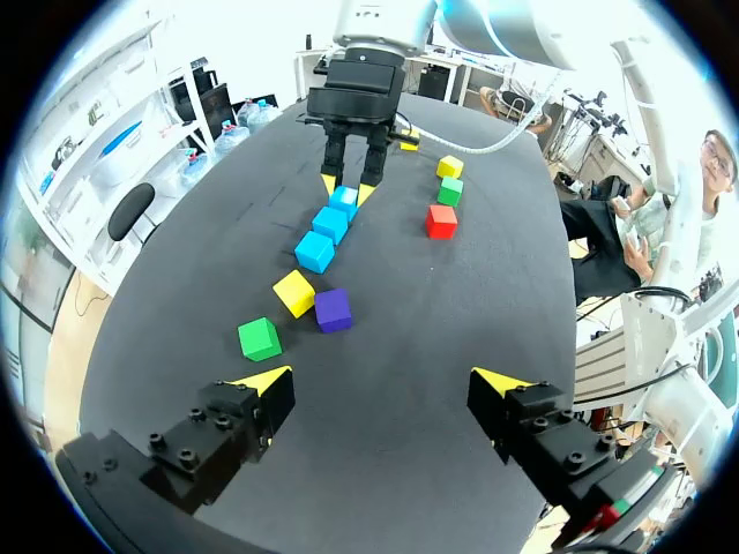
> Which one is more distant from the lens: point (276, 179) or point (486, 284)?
point (276, 179)
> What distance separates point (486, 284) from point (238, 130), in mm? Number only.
1700
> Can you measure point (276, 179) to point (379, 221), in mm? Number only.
194
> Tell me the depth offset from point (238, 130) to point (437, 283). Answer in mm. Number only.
-892
